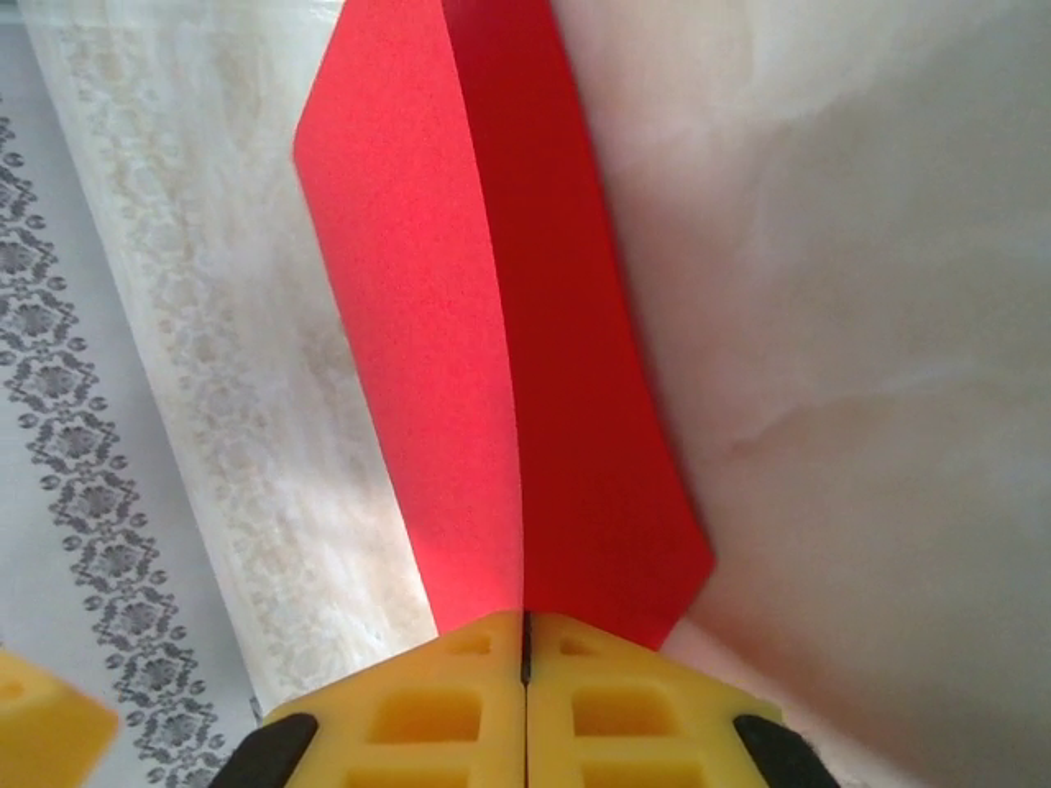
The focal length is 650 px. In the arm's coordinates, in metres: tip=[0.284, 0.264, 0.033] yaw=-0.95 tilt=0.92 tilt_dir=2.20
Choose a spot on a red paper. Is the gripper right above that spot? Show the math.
Red paper: pixel (447, 163)
Spot straight below the gripper: (580, 614)
Gap right in the picture ≈ -0.038 m
Gap up in the picture ≈ 0.063 m
Picture right, in the arm's axes = (cos(yaw), sin(yaw)) = (cos(-0.95), sin(-0.95)) = (0.582, -0.813)
Picture up, in the arm's axes = (-sin(yaw), cos(yaw)) = (0.813, 0.582)
Move = gap right · picture right + gap up · picture up = -0.038 · (0.582, -0.813) + 0.063 · (0.813, 0.582) = (0.029, 0.068) m
Target = tip + move = (0.284, 0.264) + (0.029, 0.068) = (0.313, 0.332) m
Length of the move = √(0.029² + 0.068²) = 0.074 m
Lined up (within 0.02 m)? 0.074 ≥ 0.02, so no
